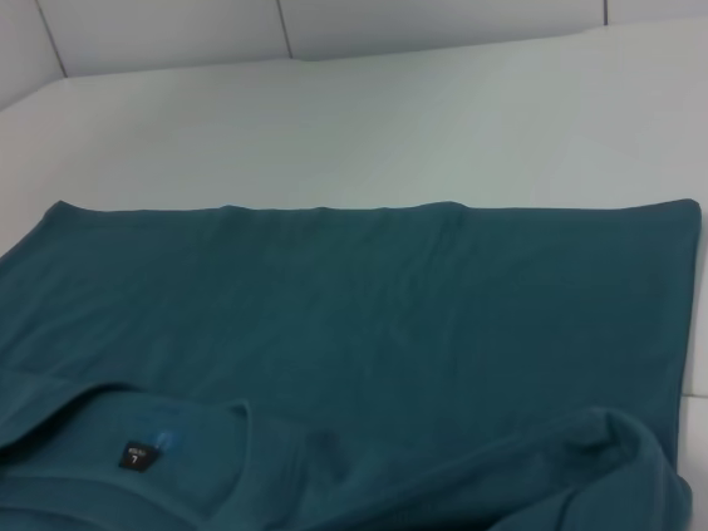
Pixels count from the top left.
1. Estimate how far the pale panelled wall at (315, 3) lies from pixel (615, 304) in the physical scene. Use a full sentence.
The distance separating pixel (615, 304) and the pale panelled wall at (315, 3) is roughly 64.3 cm.
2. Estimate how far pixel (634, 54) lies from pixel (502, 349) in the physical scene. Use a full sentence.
The distance separating pixel (502, 349) and pixel (634, 54) is roughly 47.3 cm.
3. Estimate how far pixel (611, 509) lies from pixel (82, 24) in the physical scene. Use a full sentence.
The distance separating pixel (82, 24) and pixel (611, 509) is roughly 102.7 cm.
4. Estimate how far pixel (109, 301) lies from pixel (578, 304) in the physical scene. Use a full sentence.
The distance separating pixel (578, 304) and pixel (109, 301) is roughly 31.9 cm.
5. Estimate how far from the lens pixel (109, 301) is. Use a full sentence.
From where the picture was taken, pixel (109, 301) is about 54.2 cm away.
